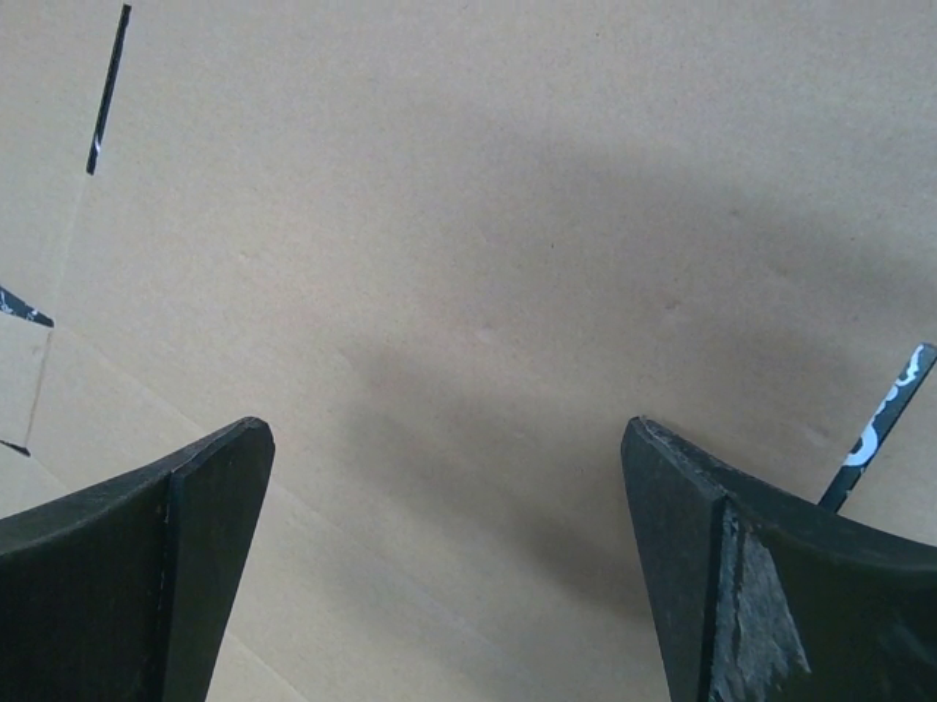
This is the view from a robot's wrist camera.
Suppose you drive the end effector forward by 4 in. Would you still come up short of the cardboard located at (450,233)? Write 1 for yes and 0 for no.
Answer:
0
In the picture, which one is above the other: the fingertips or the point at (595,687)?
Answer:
the fingertips
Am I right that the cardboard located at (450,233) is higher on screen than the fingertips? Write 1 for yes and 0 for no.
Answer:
1
